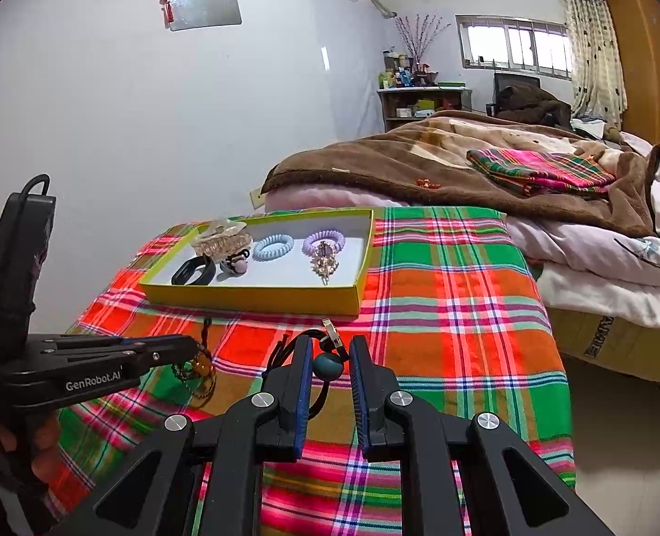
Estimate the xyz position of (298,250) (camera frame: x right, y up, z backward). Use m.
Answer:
(-0.039, 0.022, -0.357)

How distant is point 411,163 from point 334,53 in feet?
4.901

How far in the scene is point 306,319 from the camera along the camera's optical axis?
0.254 metres

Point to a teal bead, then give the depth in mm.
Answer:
(328, 366), 111 mm

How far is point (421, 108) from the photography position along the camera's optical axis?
6.739 feet

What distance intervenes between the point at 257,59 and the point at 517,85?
1904mm

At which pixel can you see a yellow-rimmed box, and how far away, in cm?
(256,297), 25.9 cm

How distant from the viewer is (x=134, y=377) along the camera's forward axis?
109 mm

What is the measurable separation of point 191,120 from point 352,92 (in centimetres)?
127.8

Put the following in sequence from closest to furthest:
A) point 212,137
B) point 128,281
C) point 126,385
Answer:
point 126,385, point 128,281, point 212,137

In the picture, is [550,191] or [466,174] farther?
[466,174]

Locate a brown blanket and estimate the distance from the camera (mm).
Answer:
(423, 166), 637 mm

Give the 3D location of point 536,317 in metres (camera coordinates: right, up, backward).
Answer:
(0.180, -0.042, -0.198)

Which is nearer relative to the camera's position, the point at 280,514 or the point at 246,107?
the point at 280,514

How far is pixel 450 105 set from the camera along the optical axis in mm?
1884

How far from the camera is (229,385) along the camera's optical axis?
0.669 feet

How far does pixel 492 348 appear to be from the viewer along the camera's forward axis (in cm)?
18.6

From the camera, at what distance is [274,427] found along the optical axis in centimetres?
6.9

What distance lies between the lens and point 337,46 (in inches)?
60.42

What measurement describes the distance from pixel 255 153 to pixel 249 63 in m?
0.481
